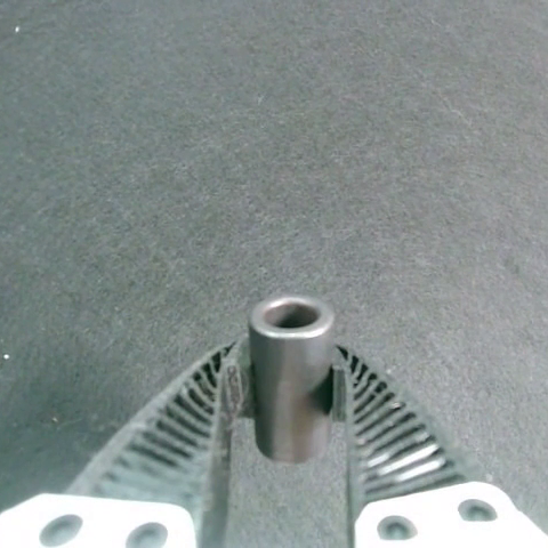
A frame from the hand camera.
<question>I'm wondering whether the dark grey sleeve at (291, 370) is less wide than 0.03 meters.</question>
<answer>yes</answer>
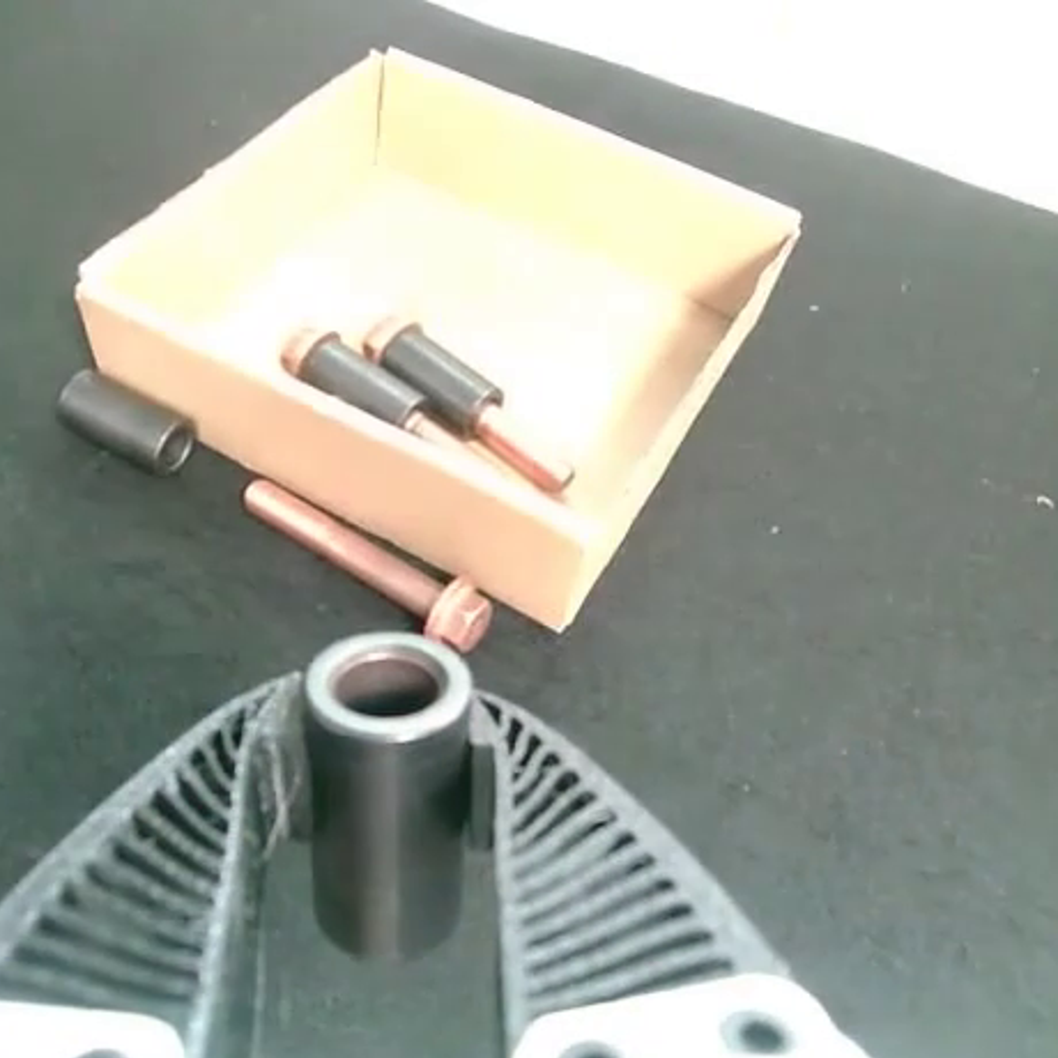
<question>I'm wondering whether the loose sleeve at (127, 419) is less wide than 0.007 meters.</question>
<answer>no</answer>
